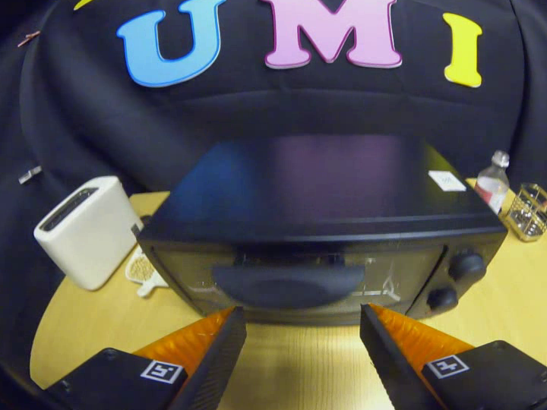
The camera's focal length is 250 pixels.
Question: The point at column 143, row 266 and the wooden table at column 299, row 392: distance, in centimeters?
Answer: The distance is about 35.0 cm.

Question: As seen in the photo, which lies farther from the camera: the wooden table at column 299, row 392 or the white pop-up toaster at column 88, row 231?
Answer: The more distant is the white pop-up toaster.

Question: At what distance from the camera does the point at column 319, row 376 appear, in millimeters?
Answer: 214 mm.

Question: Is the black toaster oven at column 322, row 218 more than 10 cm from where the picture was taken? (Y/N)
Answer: Y

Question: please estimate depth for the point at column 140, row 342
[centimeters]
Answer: Approximately 26.8 cm.

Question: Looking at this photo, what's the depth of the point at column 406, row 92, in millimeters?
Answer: I'd say 579 mm.

